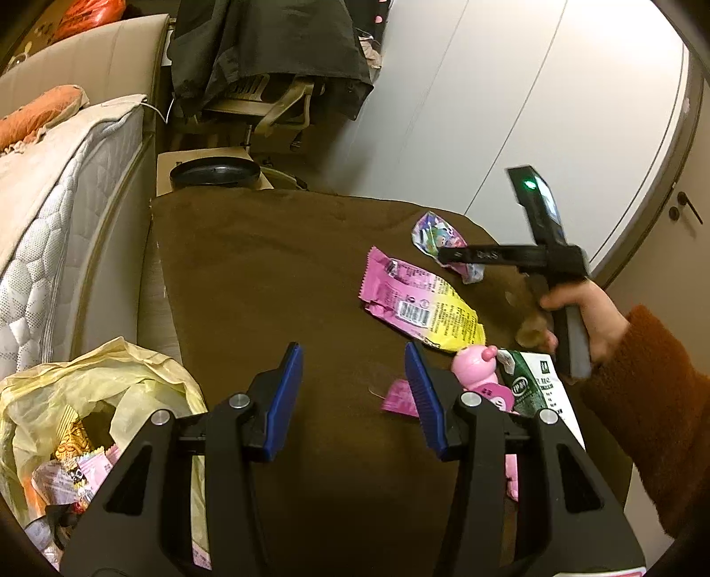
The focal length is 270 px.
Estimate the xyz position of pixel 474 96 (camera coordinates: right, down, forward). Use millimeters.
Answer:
(379, -577, 629)

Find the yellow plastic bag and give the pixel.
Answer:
(102, 382)

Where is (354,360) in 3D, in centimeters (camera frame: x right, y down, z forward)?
(0.2, 5.1, 17.6)

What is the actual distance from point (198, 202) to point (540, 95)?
0.79 m

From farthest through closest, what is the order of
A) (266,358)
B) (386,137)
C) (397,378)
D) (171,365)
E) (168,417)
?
(386,137)
(397,378)
(266,358)
(171,365)
(168,417)

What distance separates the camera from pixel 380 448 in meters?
0.14

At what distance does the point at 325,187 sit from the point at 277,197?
49.55 inches

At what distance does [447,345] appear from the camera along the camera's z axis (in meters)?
0.21

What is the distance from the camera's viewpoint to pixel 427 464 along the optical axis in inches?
5.44

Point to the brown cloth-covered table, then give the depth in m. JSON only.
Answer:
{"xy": [266, 266], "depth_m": 0.205}

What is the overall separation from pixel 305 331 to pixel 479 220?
0.72 meters

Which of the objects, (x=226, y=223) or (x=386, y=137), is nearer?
(x=226, y=223)

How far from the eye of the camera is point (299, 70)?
0.60 meters

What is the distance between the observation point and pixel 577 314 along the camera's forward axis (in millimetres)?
192

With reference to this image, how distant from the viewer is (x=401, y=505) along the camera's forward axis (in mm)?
114

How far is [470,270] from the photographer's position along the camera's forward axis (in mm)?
306

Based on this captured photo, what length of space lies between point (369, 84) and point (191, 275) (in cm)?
94.1

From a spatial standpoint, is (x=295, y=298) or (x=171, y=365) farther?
(x=295, y=298)

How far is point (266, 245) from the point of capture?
22.1cm
